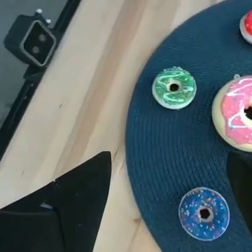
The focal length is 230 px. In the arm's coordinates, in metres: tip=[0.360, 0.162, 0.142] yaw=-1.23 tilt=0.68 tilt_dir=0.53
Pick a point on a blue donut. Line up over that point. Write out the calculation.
Blue donut: pixel (204, 211)
Spot straight below the gripper: (182, 182)
Gap right in the picture ≈ 0.021 m
Gap up in the picture ≈ -0.030 m
Picture right, in the arm's axes = (cos(yaw), sin(yaw)) = (cos(-1.23), sin(-1.23)) = (0.334, -0.942)
Picture up, in the arm's axes = (-sin(yaw), cos(yaw)) = (0.942, 0.334)
Move = gap right * picture right + gap up * picture up = 0.021 * (0.334, -0.942) + (-0.030) * (0.942, 0.334) = (-0.021, -0.030) m
Target = tip + move = (0.360, 0.162) + (-0.021, -0.030) = (0.339, 0.132) m
Distance to move = sqrt((-0.021)^2 + (-0.030)^2) = 0.037 m
Lined up to begin with (within 0.02 m)? 0.037 >= 0.02, so no
